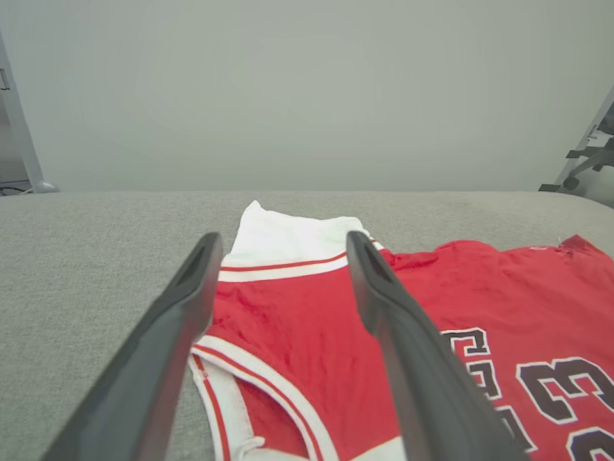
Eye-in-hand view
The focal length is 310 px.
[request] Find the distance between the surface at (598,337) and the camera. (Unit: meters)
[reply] Roughly 0.26 m from the viewpoint.
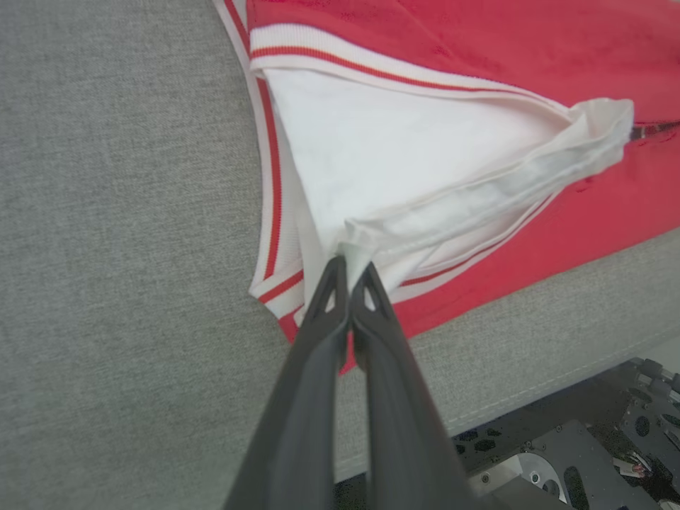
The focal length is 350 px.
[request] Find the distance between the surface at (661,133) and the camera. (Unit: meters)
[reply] Roughly 0.19 m from the viewpoint.
